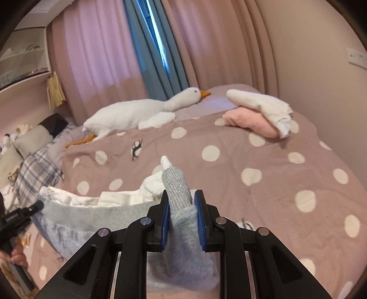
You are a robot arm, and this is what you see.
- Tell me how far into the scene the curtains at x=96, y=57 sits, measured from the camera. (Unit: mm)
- The range from the camera to the curtains at x=96, y=57 is 969 mm.
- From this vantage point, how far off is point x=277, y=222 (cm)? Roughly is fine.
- The camera sees point x=277, y=222 at a depth of 25 cm.
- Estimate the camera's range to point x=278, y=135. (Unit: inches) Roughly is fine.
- Point x=278, y=135 lies at roughly 17 in from the camera.
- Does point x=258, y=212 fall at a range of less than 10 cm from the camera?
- No.
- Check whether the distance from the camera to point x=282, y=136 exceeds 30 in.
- No.
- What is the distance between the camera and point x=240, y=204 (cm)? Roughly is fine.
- The depth of point x=240, y=204 is 32 cm.
